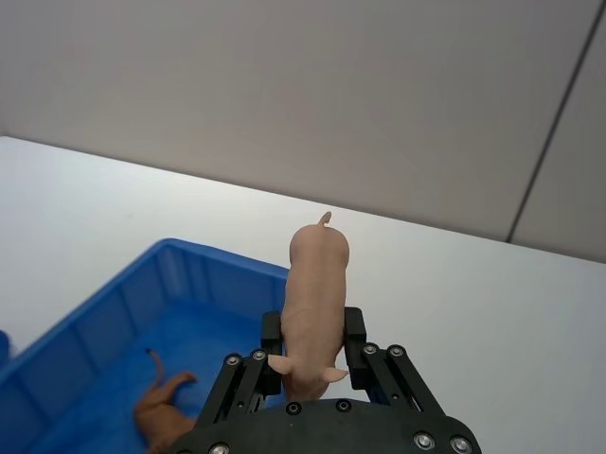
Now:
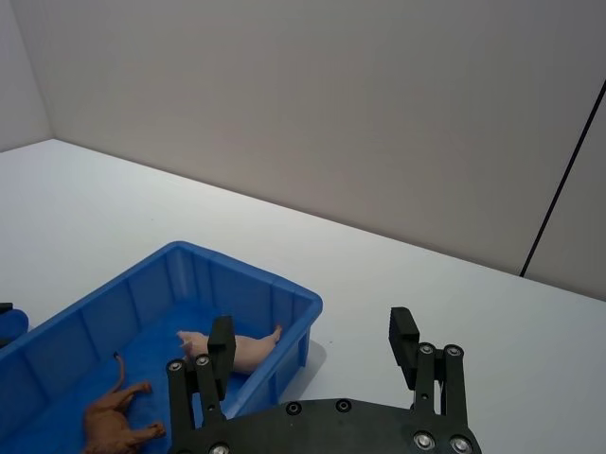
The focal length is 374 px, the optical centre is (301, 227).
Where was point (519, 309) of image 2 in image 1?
[512, 276]
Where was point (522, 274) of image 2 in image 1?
[508, 240]
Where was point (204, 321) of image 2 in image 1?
[204, 317]
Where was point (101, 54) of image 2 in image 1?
[54, 41]
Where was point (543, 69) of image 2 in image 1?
[527, 34]
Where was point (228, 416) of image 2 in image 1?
hidden
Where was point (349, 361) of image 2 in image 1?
hidden
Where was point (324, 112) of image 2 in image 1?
[303, 90]
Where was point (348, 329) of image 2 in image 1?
hidden
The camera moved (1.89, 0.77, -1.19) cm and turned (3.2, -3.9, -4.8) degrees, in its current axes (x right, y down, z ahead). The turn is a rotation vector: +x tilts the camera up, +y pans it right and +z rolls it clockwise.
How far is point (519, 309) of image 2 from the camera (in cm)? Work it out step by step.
In image 1: (512, 276)
Lens distortion: small
Without the rotation = (512, 276) rotated by (-3.2, 3.9, 4.8) degrees = (543, 320)
Disparity in x = 543 − 519 = 24 px
Pixels from centre = 543 − 301 = 242 px
Depth = (focal length × move right − pixels from centre × move ahead) ÷ disparity = (374 × 1.89 − 242 × (-1.19)) ÷ 24 = (706.86 − (-287.98)) ÷ 24 = 994.84 ÷ 24 = 41.5 cm
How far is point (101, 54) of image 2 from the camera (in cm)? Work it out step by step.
In image 1: (54, 41)
Lens distortion: small
Without the rotation = (54, 41) rotated by (-3.2, 3.9, 4.8) degrees = (109, 55)
Disparity in x = 109 − 101 = 8 px, too small to triangulate
Depth ≈ 66.2 cm
